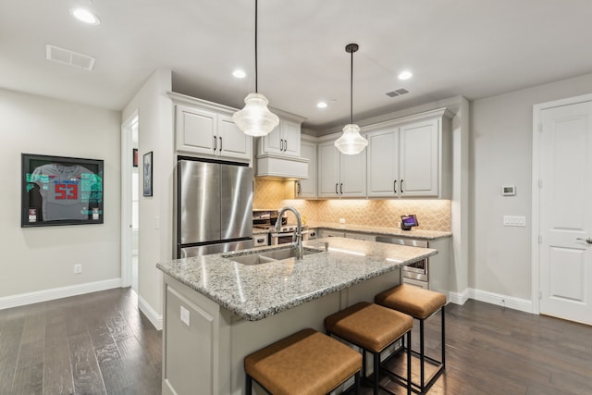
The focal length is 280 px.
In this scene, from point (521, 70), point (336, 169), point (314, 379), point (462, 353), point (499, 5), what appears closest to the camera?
point (314, 379)

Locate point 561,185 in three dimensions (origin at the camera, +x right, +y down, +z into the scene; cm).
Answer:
(310, -14, 326)

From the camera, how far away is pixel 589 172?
10.1 ft

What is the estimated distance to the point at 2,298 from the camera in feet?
11.6

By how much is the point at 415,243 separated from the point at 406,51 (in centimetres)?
227

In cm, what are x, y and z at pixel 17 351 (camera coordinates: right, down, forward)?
(-253, 140, 253)

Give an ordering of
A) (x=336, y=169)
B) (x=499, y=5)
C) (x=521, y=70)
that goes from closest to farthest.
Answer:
(x=499, y=5) → (x=521, y=70) → (x=336, y=169)

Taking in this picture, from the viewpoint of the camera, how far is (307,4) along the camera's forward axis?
1989 mm

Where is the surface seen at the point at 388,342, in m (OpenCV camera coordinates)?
(0.53, 0.84, 1.61)

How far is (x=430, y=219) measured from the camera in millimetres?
4117

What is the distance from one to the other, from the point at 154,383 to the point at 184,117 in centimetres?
254

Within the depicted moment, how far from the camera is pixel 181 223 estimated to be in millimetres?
2986

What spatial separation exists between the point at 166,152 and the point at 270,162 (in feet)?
5.19

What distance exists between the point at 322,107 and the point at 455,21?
2259 millimetres

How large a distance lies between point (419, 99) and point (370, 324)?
335 cm

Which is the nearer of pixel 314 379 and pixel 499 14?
pixel 314 379

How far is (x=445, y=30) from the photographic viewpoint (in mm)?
2305

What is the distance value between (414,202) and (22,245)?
18.0 feet

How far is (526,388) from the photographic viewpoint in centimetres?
204

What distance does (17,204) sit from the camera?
11.9ft

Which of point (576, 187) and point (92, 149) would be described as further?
point (92, 149)

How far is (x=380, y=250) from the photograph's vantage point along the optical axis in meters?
2.36
